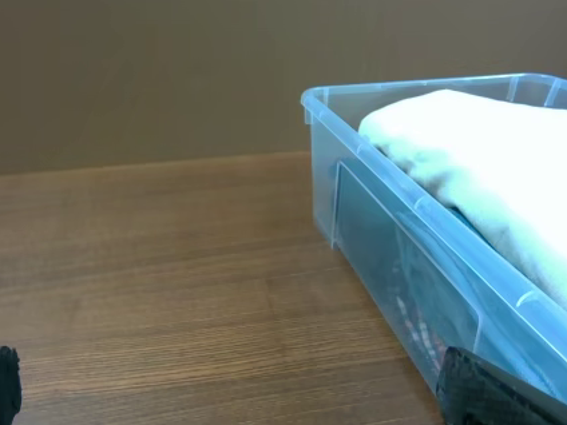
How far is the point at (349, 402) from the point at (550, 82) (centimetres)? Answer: The distance is about 39.5 cm.
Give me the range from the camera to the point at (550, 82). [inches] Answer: Somewhere near 18.9 in.
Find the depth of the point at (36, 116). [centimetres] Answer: The camera is 53.0 cm from the point at (36, 116).
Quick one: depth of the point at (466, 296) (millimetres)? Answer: Somewhere near 234 mm.
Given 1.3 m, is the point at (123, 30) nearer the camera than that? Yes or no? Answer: Yes
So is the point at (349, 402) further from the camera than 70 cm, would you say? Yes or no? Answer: No
